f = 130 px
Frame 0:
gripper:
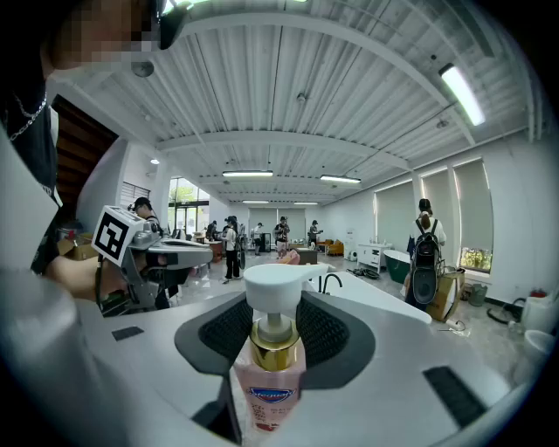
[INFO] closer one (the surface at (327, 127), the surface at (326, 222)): The surface at (327, 127)
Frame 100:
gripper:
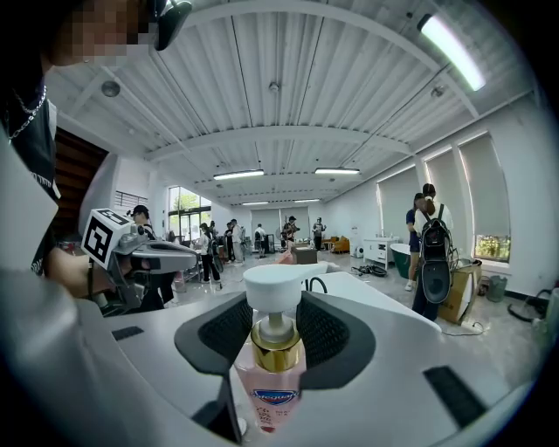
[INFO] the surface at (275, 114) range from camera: 1.5 metres
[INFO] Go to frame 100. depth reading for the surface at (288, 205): 5.2 metres
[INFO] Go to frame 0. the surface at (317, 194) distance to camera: 5.2 metres
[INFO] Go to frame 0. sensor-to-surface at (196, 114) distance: 1.3 metres
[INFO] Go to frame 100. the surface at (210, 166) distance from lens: 2.8 metres
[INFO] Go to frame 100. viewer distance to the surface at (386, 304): 0.8 metres
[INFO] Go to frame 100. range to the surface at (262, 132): 1.8 metres
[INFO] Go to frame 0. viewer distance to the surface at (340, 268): 3.7 metres
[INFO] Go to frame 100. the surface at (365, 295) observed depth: 1.1 metres
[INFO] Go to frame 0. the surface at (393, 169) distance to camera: 2.7 metres
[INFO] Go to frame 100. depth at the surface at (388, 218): 3.1 metres
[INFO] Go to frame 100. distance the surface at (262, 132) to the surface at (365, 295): 2.5 metres
